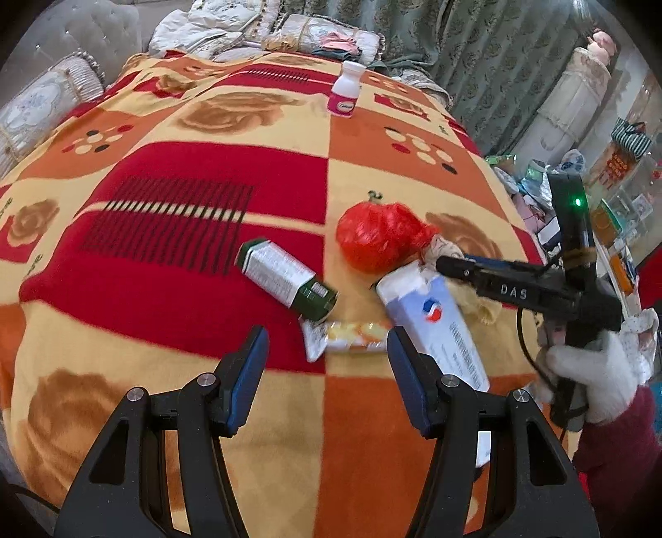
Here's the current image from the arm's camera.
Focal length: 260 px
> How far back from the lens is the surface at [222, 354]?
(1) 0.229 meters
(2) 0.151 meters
(2)
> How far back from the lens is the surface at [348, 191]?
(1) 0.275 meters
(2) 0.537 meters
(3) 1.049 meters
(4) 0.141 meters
(1)
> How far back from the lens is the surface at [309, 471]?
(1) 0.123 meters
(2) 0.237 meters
(1)
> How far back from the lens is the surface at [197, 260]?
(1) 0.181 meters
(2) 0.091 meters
(1)
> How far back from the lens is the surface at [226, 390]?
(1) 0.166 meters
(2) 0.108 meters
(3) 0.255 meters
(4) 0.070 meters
(4)
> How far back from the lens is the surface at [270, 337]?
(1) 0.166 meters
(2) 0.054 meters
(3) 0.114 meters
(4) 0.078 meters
(1)
